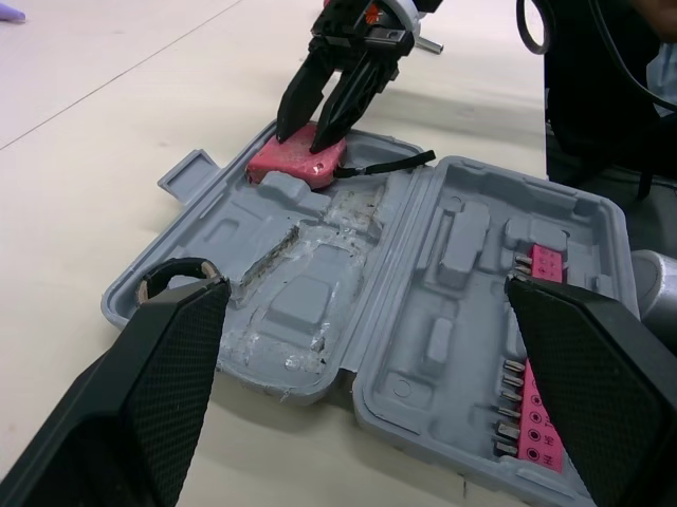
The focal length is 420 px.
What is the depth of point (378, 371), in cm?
18.3
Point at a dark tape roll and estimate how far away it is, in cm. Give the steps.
Pixel: (153, 282)
Edge pixels: (138, 287), (211, 262)
Size in pixels = sqrt((211 - 138)**2 + (287 - 262)**2) = 77 px
Real size ~ 3.7 cm
Distance = focal length * real size / size in pixels = 420 * 3.7 / 77 = 20.2 cm
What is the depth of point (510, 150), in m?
0.343
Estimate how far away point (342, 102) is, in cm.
26.6
